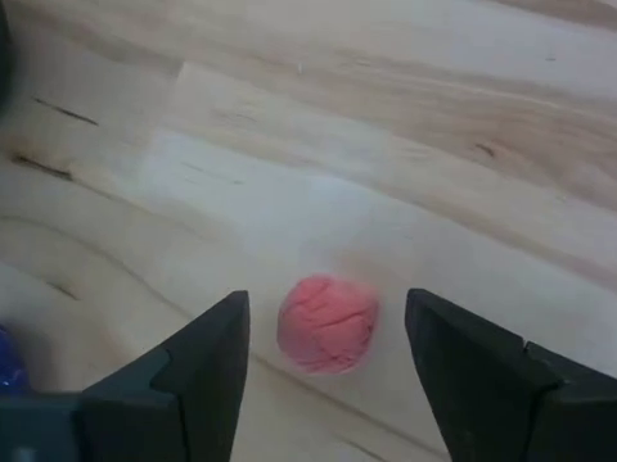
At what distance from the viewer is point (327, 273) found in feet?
0.407

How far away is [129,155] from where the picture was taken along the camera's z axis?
13.6 centimetres

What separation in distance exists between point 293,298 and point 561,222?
76 millimetres

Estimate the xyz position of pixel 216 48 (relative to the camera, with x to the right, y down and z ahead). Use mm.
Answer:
(-30, -60, 134)

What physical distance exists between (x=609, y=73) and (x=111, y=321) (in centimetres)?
16.4

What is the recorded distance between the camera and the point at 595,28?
0.118m

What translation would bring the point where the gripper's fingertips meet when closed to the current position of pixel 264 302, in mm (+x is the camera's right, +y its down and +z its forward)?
(-19, 2, 17)

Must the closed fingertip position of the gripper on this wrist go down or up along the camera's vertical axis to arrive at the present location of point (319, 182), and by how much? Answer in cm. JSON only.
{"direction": "up", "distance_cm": 3.4}

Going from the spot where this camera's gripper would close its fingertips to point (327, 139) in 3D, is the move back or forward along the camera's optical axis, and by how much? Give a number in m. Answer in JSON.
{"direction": "forward", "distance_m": 0.018}

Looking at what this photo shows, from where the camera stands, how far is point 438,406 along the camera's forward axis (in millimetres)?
89

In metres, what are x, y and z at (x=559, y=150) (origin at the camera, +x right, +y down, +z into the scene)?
(0.069, -0.022, 0.117)

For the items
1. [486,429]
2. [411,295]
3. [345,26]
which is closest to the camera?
[486,429]

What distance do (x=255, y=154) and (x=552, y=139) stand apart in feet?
0.278

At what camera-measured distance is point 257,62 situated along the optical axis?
132mm

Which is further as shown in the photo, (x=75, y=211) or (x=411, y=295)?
(x=75, y=211)

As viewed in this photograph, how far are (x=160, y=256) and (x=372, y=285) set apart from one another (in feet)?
0.221

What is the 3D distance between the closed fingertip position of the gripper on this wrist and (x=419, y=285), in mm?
28

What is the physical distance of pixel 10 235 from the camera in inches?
5.55

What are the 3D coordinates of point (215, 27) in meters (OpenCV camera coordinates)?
(-0.031, -0.067, 0.135)

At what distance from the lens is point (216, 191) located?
0.429 ft

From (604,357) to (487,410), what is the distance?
0.205ft

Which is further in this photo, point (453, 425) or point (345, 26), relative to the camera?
point (345, 26)

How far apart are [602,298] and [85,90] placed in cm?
17.1

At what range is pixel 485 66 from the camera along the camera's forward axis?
0.122 m

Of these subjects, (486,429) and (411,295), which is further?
(411,295)

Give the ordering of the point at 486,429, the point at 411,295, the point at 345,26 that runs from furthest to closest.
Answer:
the point at 345,26 → the point at 411,295 → the point at 486,429

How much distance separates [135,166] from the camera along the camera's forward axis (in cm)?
13.6
